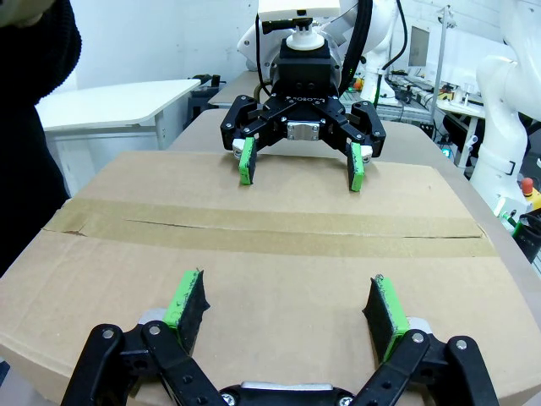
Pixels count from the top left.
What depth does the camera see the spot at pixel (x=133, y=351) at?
Approx. 0.3 feet

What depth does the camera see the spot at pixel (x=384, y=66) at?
Approx. 4.9 feet

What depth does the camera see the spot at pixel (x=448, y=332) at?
Approx. 0.4 feet

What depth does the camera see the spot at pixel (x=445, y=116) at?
Approx. 6.7 feet

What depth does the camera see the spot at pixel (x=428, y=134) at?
Approx. 5.4 feet

